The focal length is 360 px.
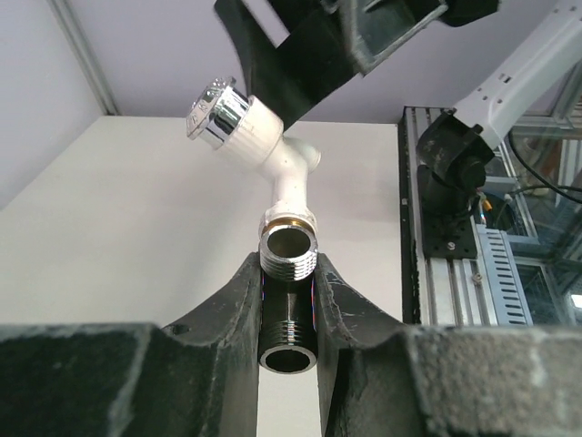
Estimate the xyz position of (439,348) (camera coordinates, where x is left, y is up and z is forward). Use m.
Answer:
(-0.014, -0.012, 0.034)

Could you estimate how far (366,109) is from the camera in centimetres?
79.5

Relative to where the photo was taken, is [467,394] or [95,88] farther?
[95,88]

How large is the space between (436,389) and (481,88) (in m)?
0.50

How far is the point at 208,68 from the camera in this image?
78.8 cm

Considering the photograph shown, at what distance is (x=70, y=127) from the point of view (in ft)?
2.58

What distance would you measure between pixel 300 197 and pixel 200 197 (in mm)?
479

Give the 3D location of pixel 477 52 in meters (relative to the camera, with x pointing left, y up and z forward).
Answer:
(-0.356, 0.322, 0.677)

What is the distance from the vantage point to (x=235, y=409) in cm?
6.9

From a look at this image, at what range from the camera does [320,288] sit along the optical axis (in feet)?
0.36

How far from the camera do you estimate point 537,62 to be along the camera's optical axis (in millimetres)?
402

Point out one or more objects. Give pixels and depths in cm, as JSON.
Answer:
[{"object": "dark-grey metal fitting", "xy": [287, 342], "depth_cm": 11.5}, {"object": "white tap", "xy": [277, 172], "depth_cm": 19.1}]

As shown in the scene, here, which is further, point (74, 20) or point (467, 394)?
point (74, 20)

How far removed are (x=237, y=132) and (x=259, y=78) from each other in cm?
6.8

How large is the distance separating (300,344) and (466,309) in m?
0.39

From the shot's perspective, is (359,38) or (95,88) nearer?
(359,38)

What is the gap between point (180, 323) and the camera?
81mm

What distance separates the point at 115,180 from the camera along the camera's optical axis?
675 mm
